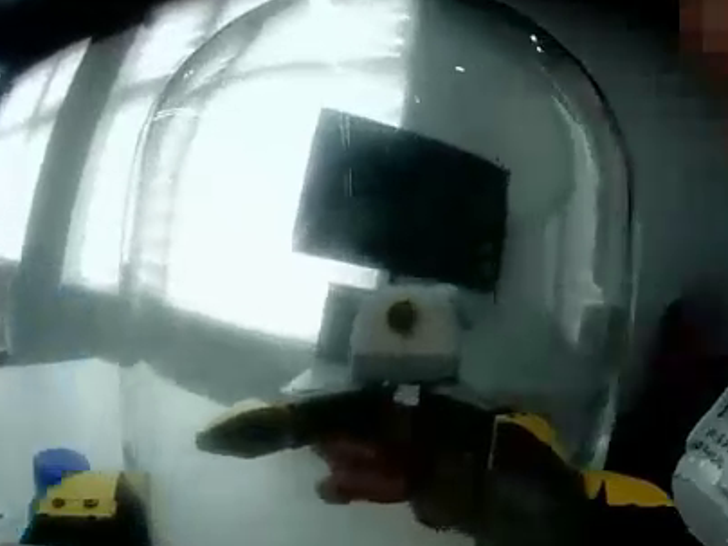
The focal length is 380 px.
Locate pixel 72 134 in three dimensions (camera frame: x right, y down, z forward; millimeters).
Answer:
(-1842, -959, 1806)

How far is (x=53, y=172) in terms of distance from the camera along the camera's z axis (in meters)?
1.817

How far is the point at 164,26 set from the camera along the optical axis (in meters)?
1.737

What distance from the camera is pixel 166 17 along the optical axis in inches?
68.72

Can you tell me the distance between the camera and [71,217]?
5.672 feet

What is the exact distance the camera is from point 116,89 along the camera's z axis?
175.7cm

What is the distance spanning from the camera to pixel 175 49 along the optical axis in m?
1.688

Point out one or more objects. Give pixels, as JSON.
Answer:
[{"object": "clear dome cover", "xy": [377, 345]}]

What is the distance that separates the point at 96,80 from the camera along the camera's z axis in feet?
5.942

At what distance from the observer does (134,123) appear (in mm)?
1688

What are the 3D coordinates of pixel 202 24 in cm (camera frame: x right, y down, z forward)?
(-88.3, -142.7, 167.4)
